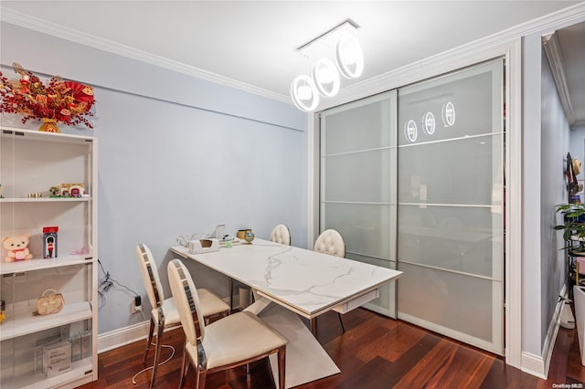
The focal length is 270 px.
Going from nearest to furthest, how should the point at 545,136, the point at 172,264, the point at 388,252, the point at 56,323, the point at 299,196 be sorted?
the point at 172,264 → the point at 56,323 → the point at 545,136 → the point at 388,252 → the point at 299,196

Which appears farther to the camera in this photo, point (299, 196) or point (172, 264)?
point (299, 196)

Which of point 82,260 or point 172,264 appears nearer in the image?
point 172,264

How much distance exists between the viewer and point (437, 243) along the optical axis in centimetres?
249

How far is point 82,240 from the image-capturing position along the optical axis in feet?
6.95

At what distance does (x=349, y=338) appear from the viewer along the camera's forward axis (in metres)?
2.38

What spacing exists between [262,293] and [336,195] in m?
2.09

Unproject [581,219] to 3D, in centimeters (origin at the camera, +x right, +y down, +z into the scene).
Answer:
(396, 34, 374)

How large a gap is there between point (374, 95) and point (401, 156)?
75cm

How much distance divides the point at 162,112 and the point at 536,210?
3.09 m

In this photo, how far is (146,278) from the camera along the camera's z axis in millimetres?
1771

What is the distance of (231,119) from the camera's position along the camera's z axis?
118 inches

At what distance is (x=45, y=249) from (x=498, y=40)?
3.63 meters

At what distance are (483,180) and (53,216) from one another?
3.31 meters

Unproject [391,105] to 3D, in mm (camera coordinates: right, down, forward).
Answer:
(1012, -910, 2791)

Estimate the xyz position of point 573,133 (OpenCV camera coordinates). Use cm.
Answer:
(470, -102, 457)

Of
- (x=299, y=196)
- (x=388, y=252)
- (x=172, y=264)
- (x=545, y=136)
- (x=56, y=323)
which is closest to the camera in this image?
(x=172, y=264)

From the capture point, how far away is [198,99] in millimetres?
2721

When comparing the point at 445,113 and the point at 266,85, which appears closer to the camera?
the point at 445,113

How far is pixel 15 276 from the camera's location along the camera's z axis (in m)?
1.74

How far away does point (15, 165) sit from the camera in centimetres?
188

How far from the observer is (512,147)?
2014 millimetres

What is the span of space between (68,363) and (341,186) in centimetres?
287
